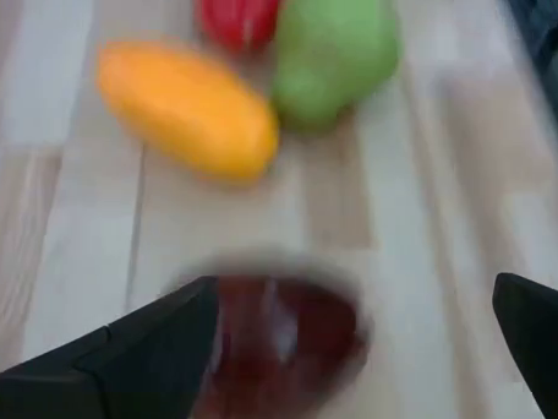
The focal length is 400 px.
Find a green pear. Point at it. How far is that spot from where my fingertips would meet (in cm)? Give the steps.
Where the fingertips would meet: pixel (357, 293), depth ~ 11.0 cm
Green pear: pixel (337, 34), depth ~ 21.0 cm
Ahead = object depth - fingertip depth = 21.0 - 11.0 = 10.0 cm
Right of the fingertips ~ -0.1 cm
Down from the fingertips ~ -12.0 cm
Straight-line distance = sqrt(ahead**2 + right**2 + down**2) = sqrt(10.0**2 + (-0.1)**2 + (-12.0)**2) = 15.6 cm
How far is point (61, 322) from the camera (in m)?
0.19
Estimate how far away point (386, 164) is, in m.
0.25
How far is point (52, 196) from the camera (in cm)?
21.6
